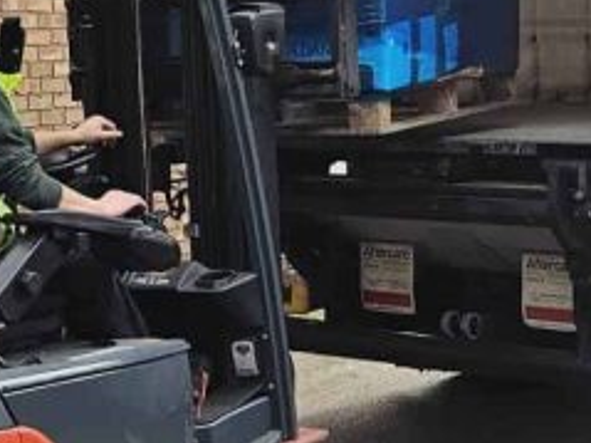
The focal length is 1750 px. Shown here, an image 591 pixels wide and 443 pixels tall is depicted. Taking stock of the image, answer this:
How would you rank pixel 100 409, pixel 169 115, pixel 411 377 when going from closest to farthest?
pixel 100 409
pixel 169 115
pixel 411 377

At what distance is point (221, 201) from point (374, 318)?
1.46m

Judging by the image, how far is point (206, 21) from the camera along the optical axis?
4775 millimetres

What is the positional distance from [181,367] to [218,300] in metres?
0.46

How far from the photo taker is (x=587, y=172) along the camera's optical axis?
5.82 m

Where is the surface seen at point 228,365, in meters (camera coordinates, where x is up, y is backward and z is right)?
(-0.43, -5.24, -0.20)

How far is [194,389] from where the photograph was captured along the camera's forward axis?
5097mm

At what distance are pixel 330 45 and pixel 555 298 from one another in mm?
1184

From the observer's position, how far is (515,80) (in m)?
6.91

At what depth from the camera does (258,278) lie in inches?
200

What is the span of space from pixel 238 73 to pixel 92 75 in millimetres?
1210

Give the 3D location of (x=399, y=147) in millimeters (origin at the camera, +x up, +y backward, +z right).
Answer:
(266, -6257, 369)

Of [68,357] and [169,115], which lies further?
[169,115]

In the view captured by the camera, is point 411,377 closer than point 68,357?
No

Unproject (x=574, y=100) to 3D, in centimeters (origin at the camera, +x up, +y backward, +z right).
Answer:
(51, -741, 117)

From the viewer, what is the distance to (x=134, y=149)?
19.2ft

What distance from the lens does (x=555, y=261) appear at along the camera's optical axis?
6.15 m

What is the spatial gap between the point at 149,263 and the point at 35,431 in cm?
71

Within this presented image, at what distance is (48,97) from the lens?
8875mm

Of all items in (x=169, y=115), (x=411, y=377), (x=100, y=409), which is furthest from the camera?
(x=411, y=377)

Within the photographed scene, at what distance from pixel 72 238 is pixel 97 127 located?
47 cm

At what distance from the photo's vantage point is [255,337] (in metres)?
5.17
